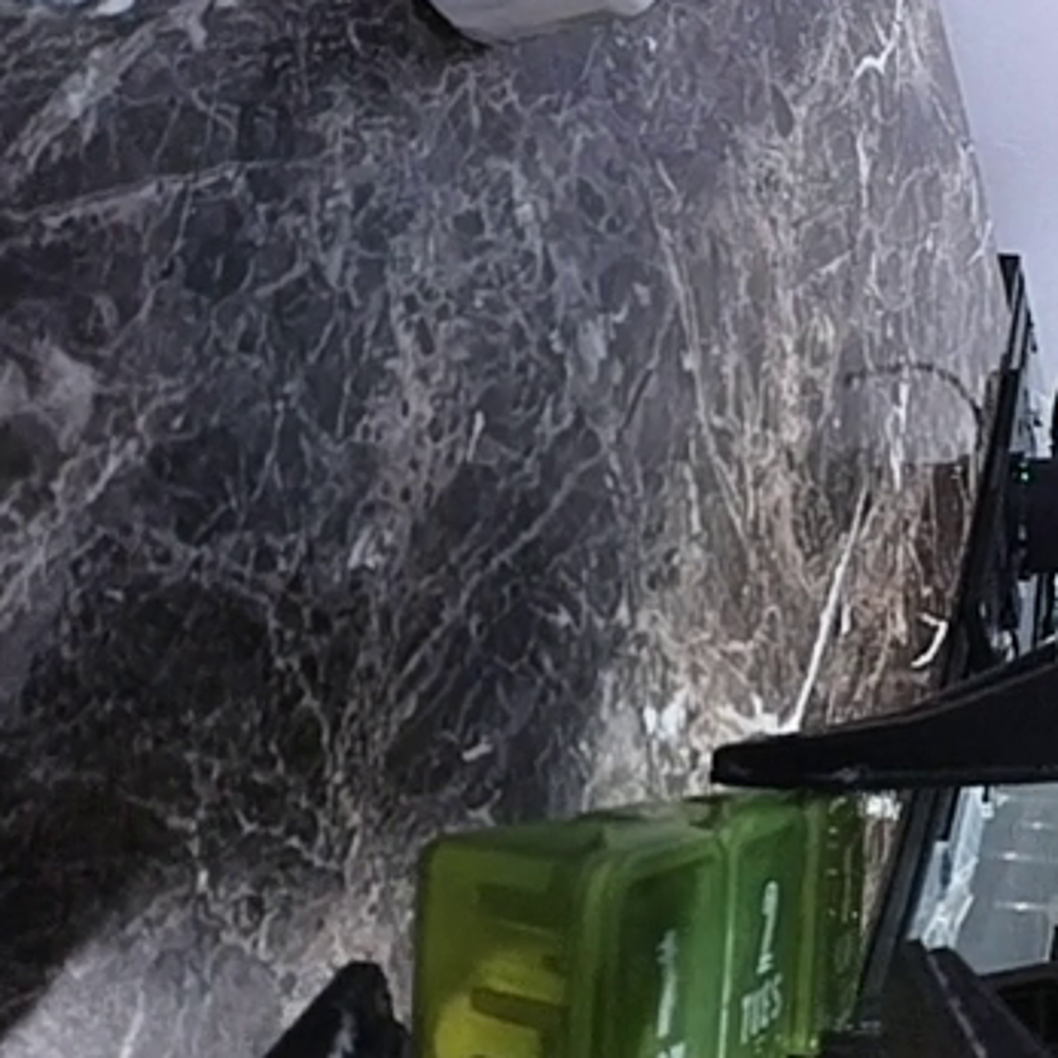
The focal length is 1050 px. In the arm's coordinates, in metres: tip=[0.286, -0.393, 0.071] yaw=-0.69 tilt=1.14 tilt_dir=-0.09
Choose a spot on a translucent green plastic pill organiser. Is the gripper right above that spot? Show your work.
Translucent green plastic pill organiser: pixel (626, 965)
Where the gripper would land: (643, 1004)
Error right in the picture: about -0.004 m
Error up in the picture: about 0.006 m
Picture right, in the arm's axes = (cos(yaw), sin(yaw)) = (cos(-0.69), sin(-0.69)) = (0.771, -0.637)
Picture up, in the arm's axes = (-sin(yaw), cos(yaw)) = (0.637, 0.771)
Move = error right * picture right + error up * picture up = -0.004 * (0.771, -0.637) + 0.006 * (0.637, 0.771) = (0.001, 0.007) m
Target = tip + move = (0.286, -0.393) + (0.001, 0.007) = (0.287, -0.386) m
Length of the move = sqrt(0.001^2 + 0.007^2) = 0.007 m
Lined up (within 0.02 m)? 0.007 < 0.02, so yes
